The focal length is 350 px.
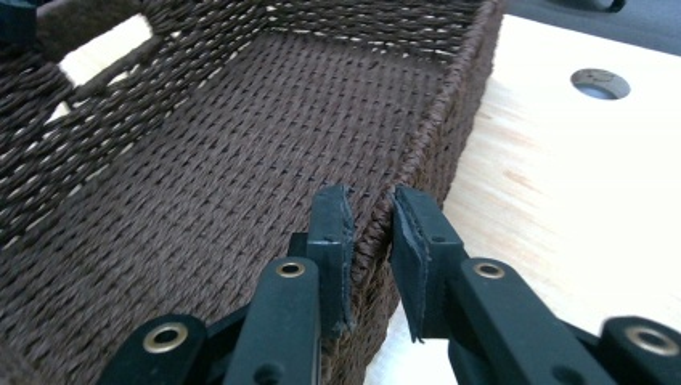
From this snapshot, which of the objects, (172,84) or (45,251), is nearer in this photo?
(45,251)

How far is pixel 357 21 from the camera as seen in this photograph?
0.340 m

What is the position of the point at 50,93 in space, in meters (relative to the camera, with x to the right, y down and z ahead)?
(-0.199, -0.068, 0.239)

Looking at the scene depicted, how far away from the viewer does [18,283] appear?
222mm

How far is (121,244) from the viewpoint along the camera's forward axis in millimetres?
235

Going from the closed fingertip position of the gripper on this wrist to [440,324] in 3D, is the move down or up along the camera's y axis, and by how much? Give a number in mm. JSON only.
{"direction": "down", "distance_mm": 23}

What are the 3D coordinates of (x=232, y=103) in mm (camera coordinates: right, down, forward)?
(-98, -81, 318)

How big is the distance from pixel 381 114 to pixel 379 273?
0.671 feet

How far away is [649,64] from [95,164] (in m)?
0.510

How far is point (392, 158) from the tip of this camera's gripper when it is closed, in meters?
0.155

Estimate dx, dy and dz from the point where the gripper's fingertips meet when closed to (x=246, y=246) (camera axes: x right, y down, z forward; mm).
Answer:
(-69, 29, 115)

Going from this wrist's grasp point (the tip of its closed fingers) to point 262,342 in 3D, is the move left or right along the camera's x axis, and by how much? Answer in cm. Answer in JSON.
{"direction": "left", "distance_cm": 2.0}

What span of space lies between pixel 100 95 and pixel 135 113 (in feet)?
0.094

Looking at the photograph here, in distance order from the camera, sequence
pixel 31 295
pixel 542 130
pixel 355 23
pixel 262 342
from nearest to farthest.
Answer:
1. pixel 262 342
2. pixel 31 295
3. pixel 542 130
4. pixel 355 23

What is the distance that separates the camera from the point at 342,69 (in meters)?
0.332

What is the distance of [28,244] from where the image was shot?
239 millimetres

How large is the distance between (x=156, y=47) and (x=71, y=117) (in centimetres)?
9.0

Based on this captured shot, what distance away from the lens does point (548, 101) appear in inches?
12.51

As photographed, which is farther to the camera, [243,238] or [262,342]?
[243,238]

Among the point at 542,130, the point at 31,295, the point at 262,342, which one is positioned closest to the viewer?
the point at 262,342

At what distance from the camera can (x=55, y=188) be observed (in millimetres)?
252

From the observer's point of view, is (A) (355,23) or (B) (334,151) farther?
(A) (355,23)

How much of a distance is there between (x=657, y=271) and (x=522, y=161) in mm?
109

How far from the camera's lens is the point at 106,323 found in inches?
7.93

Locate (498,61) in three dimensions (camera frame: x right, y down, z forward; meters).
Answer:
(0.165, -0.136, 0.361)

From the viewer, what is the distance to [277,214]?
24.1cm

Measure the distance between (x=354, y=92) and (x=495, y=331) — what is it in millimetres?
280
